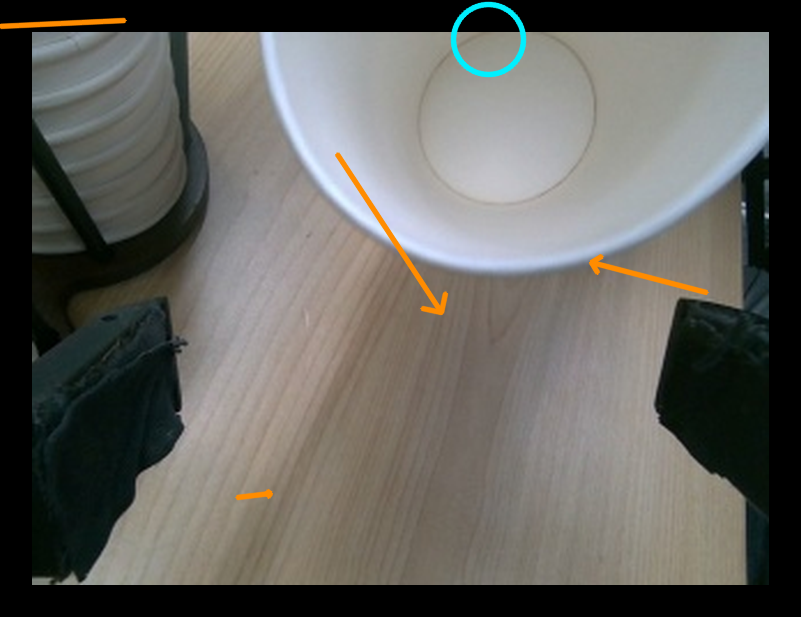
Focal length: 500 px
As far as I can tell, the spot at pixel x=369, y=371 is 20 cm from the camera.
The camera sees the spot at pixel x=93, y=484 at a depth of 6 cm.
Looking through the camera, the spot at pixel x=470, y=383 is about 22 cm away.
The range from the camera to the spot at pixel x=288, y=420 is 19 cm.
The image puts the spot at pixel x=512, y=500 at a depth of 20 cm.
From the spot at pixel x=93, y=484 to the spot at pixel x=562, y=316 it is 22 cm.
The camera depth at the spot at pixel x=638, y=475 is 22 cm.
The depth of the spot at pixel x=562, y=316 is 24 cm.
